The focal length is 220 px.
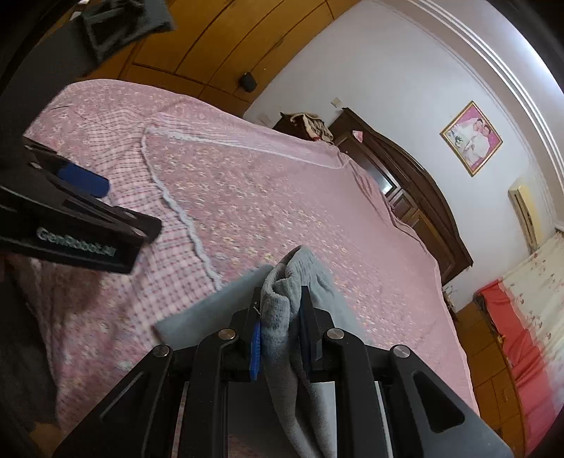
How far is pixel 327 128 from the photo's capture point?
2.12 metres

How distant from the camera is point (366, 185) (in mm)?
1632

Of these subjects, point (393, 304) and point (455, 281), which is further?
point (455, 281)

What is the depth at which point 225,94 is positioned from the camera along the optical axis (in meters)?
2.03

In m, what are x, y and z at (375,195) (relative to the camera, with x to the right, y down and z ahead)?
(0.746, -0.336, 1.668)

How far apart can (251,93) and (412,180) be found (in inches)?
83.07

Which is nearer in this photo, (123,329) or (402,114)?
(123,329)

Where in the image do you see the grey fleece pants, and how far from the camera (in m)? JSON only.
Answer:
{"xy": [282, 317], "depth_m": 0.094}

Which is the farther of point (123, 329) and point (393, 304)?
point (393, 304)

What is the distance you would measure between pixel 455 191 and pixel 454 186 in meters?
0.06

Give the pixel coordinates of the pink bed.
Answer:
(282, 197)

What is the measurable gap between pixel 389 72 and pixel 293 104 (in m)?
1.23

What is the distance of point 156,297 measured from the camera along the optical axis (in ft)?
0.48

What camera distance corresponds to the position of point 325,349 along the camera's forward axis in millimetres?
74

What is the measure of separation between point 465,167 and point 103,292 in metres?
2.65

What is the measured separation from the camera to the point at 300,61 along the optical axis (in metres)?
2.04

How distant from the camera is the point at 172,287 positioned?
164mm

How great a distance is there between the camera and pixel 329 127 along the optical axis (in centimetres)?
210.2

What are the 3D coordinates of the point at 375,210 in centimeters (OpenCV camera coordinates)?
(66.0, -18.4, 147.6)
